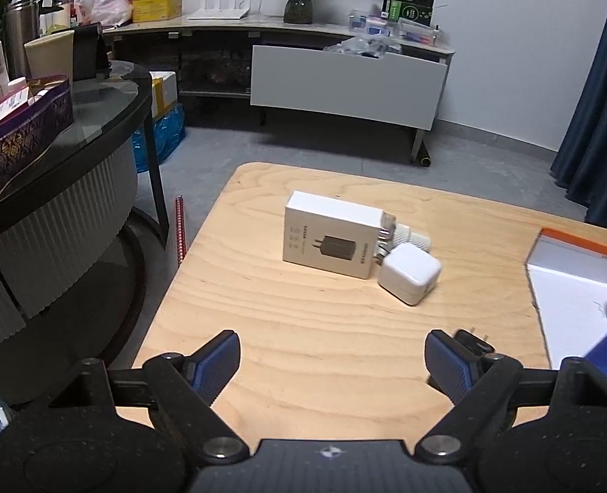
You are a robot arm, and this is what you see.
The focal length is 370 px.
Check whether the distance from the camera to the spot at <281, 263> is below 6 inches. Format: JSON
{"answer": false}
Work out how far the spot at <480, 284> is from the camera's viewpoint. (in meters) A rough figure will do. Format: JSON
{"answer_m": 0.31}
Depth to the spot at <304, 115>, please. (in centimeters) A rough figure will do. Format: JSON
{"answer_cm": 153}
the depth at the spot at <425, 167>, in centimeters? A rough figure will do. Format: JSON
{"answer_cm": 130}
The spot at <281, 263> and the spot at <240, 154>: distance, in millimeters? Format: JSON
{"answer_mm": 999}
